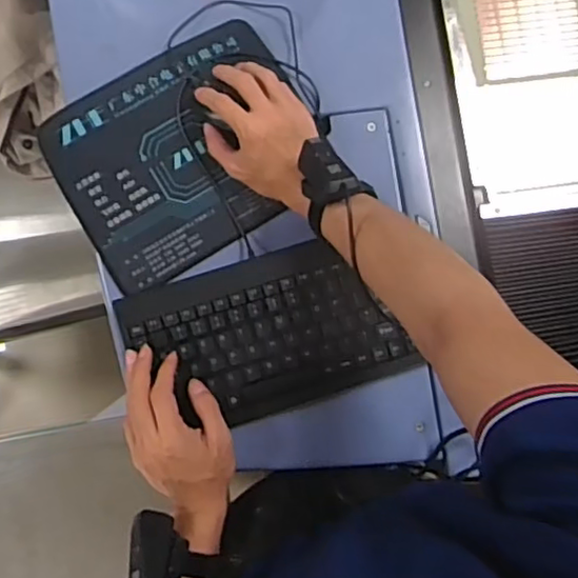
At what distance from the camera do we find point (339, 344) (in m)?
0.631

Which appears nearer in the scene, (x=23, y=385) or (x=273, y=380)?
(x=273, y=380)

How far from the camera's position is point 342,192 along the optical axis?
21.44 inches

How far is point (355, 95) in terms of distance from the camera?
0.682m

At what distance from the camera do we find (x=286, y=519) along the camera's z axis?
61.9 cm

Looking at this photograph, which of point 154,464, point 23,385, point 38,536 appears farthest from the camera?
point 23,385

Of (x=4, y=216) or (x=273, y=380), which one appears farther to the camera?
(x=4, y=216)

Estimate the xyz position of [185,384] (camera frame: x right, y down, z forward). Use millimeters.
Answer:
(-95, 88, 610)

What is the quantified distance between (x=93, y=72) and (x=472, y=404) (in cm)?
50.5

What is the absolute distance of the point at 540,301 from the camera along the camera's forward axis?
99.8 cm

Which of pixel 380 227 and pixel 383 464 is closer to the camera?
pixel 380 227

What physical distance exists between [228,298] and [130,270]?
0.107 metres

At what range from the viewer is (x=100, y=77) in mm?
668

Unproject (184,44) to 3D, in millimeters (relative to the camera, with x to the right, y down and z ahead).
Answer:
(-108, -254, 679)

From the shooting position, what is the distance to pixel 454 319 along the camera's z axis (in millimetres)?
426

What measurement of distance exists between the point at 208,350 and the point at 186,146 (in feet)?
0.681

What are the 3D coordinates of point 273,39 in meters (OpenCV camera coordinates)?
(-0.017, -0.262, 0.686)

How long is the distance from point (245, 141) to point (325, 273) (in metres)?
0.146

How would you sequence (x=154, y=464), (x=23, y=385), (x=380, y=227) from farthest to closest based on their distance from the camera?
(x=23, y=385)
(x=154, y=464)
(x=380, y=227)

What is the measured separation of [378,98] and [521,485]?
1.496 ft

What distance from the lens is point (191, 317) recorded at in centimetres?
62.6

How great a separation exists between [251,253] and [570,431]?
376 mm

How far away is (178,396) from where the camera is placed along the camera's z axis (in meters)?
0.603
